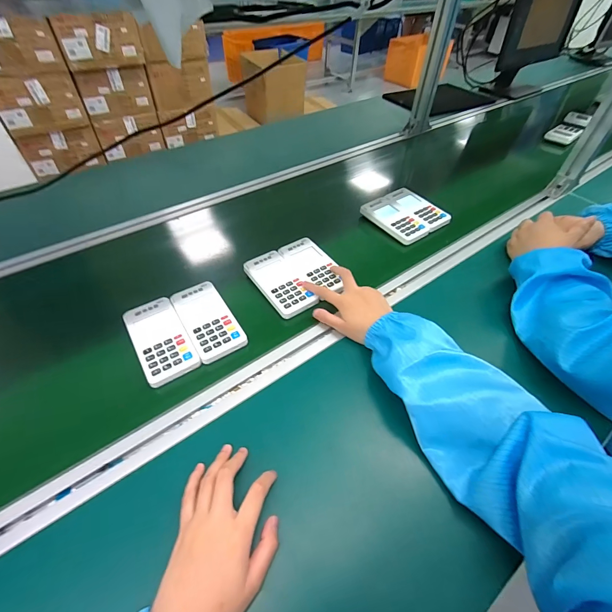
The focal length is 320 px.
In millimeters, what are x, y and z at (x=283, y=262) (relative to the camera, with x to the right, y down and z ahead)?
(-40, -77, 560)

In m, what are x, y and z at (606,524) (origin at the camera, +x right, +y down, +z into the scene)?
(0.218, 0.158, 0.239)

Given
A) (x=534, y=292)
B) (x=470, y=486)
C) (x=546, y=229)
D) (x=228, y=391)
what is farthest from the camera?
(x=546, y=229)

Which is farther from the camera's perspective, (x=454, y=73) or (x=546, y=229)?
(x=454, y=73)

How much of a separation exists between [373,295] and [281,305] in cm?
14.2

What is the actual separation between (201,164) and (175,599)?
1118 millimetres

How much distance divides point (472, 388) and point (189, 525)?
0.321 m

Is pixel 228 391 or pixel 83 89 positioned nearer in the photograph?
pixel 228 391

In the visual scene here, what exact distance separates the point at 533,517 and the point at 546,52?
1574 mm

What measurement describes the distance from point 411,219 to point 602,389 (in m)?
0.409

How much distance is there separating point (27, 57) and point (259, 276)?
1369 mm

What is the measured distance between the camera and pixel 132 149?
1.475m

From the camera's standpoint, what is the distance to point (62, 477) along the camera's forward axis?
1.145 ft

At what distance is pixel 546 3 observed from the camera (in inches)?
49.35

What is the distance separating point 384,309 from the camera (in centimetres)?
45.9

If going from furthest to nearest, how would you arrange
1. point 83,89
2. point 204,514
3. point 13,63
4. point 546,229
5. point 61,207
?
point 83,89
point 13,63
point 61,207
point 546,229
point 204,514

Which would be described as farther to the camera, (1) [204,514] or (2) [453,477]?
(2) [453,477]

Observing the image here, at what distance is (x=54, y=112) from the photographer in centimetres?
124.9

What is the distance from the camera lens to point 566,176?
28.77 inches

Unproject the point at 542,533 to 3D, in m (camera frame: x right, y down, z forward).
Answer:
(0.198, 0.190, 0.273)

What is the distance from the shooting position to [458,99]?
1188 mm

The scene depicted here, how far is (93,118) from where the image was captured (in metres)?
1.344

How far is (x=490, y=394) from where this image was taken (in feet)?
1.161
